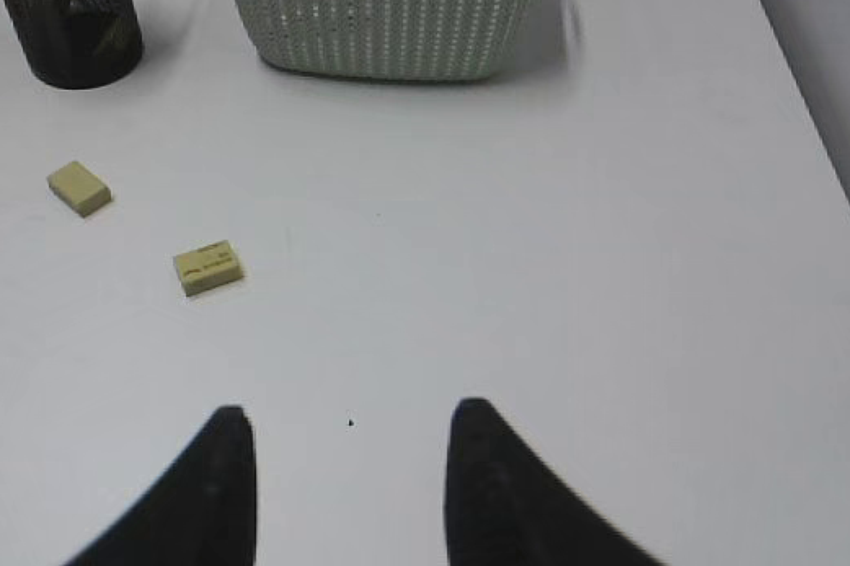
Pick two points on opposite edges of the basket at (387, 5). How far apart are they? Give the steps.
Real span ≈ 17.7 cm
Edge pixels: (239, 11), (527, 11)
Span in pixels = 527 − 239 = 288 px
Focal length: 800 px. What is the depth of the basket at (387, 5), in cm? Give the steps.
Distance = focal length × real span ÷ span in pixels = 800 × 17.7 ÷ 288 = 49.2 cm
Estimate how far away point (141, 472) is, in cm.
36.1
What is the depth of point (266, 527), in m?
0.345
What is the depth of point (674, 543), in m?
0.340
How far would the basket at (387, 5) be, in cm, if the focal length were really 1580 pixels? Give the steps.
Distance = focal length × real span ÷ span in pixels = 1580 × 17.7 ÷ 288 = 97.1 cm
